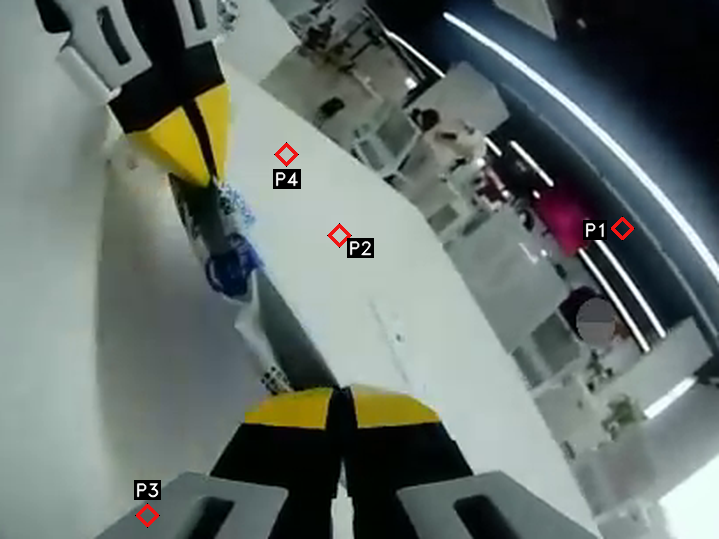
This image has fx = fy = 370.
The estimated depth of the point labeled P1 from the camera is four hundred thirty-one centimetres.
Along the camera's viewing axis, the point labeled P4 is fifty-three centimetres out.
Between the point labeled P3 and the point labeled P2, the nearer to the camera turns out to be the point labeled P3.
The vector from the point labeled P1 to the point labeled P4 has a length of five hundred thirty-eight centimetres.
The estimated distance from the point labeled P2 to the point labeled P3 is forty-six centimetres.
